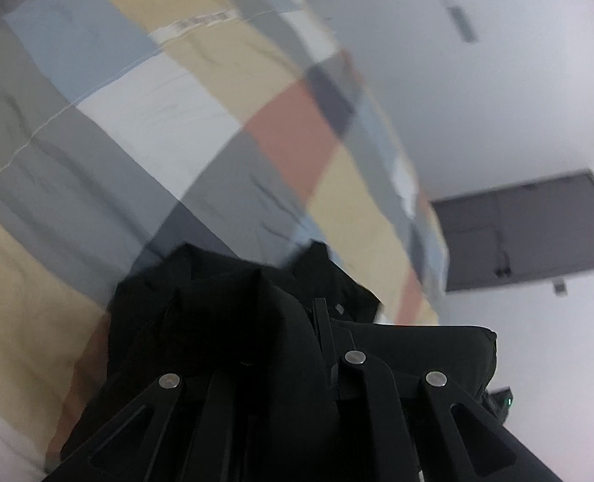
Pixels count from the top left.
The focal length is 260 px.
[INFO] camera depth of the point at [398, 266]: 0.76m
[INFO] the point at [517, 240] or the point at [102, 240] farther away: The point at [517, 240]
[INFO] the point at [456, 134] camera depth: 1.56m
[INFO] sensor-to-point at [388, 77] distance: 1.46m
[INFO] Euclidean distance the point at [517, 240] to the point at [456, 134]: 0.90m
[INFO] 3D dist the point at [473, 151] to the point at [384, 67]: 0.91m
